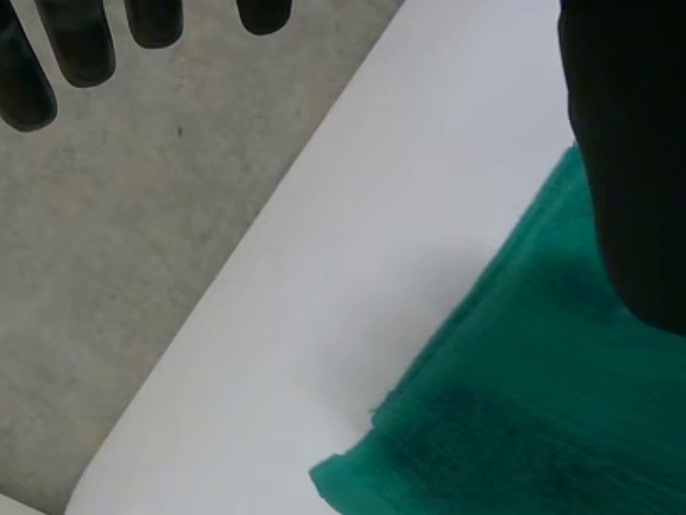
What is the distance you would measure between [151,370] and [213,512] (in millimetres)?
283

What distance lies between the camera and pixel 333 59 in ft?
1.997

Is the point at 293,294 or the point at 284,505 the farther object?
the point at 293,294

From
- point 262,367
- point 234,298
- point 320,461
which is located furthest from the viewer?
point 234,298

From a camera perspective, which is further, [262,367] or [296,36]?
[296,36]

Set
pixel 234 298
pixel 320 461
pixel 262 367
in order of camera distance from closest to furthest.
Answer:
pixel 320 461
pixel 262 367
pixel 234 298

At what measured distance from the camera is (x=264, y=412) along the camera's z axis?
0.361m

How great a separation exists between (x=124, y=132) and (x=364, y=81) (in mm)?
211

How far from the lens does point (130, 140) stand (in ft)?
1.828

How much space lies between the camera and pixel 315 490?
28.1 cm

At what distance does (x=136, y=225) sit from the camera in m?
0.572

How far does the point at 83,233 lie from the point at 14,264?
0.063m

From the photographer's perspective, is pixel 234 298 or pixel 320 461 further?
pixel 234 298

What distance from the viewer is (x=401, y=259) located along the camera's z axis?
34.3 cm

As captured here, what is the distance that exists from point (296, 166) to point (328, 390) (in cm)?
31.7

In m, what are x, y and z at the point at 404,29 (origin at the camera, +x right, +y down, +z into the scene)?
(0.051, -0.193, 0.569)

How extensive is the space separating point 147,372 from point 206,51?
29.4 cm

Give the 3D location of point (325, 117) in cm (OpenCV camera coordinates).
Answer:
(-1.7, -12.9, 61.4)

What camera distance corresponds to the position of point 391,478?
24.5 cm

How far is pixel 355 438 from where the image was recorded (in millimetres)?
279

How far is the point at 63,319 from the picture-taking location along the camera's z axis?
564mm

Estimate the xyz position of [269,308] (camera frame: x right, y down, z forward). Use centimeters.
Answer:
(-5.0, 3.4, 44.7)

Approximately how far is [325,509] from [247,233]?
36.3 centimetres
